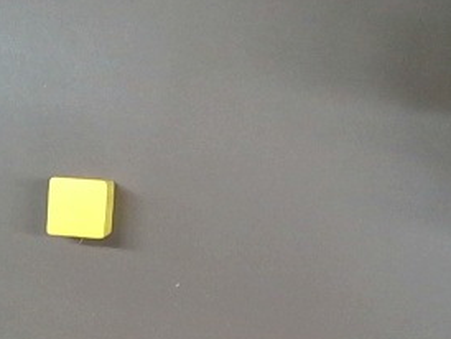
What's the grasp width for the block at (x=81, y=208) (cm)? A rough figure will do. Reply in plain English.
For the block at (x=81, y=208), the width is 6 cm.
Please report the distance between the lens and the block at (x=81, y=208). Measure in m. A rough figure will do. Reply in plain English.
The range from the camera to the block at (x=81, y=208) is 0.54 m.
